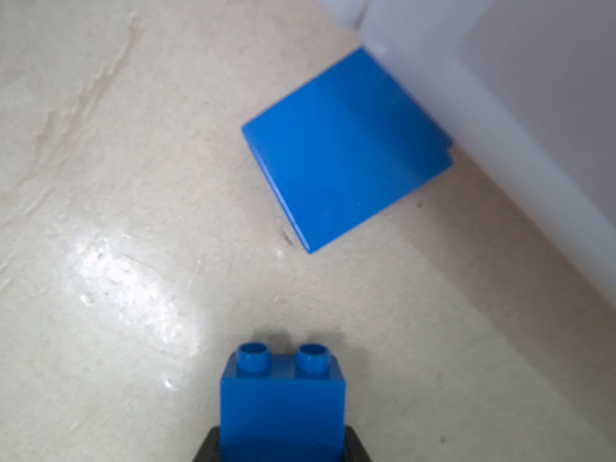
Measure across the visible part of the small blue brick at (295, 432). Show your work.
Real size ≈ 3.1 cm
Edges: (220, 431), (343, 434)
Size in pixels = √((343 - 220)² + (434 - 431)²) = 123 px
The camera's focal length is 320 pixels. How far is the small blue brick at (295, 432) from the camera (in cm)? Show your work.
Distance = focal length · real size / size in pixels = 320 · 3.1 / 123 = 8.1 cm
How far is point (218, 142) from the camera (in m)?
0.088
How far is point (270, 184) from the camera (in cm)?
7.6
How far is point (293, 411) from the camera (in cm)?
8.1
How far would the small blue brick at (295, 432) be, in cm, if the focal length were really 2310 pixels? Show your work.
Distance = focal length · real size / size in pixels = 2310 · 3.1 / 123 = 58.2 cm
